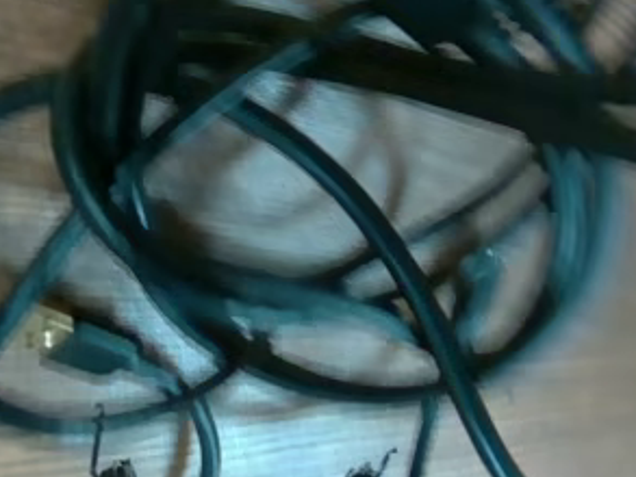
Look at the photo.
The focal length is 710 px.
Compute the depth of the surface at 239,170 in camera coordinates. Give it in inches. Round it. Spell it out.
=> seven inches
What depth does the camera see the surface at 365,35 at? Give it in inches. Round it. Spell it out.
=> six inches
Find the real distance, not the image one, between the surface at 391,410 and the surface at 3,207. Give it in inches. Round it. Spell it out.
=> seven inches
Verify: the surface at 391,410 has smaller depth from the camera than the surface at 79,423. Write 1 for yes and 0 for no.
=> 0
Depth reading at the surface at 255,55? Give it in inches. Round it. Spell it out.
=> five inches
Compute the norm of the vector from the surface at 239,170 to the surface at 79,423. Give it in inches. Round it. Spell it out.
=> three inches
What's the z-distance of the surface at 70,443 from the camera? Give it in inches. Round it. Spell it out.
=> seven inches
